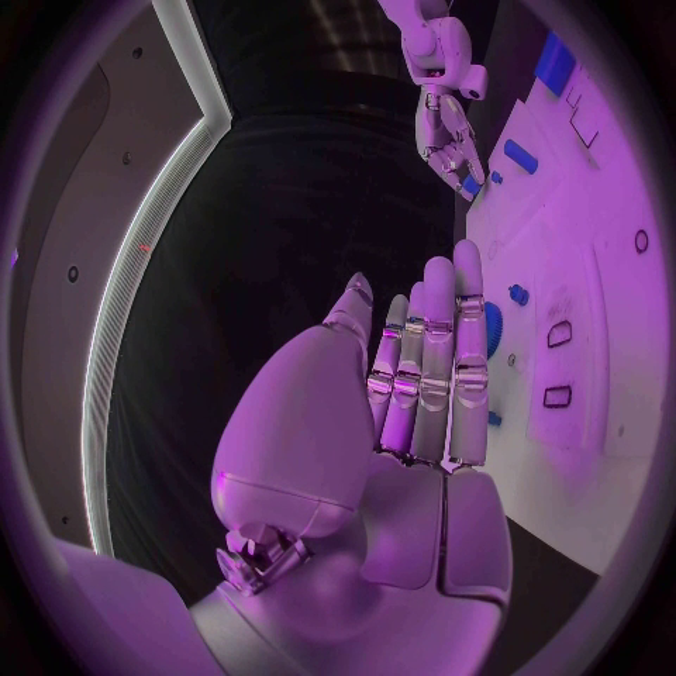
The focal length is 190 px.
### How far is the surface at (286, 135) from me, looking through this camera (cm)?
84.5

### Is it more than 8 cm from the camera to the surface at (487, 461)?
yes

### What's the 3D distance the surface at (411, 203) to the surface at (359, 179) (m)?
0.245

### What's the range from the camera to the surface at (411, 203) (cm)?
71.6

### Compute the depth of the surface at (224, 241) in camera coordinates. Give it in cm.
74.0

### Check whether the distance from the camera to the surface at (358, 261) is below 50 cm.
no

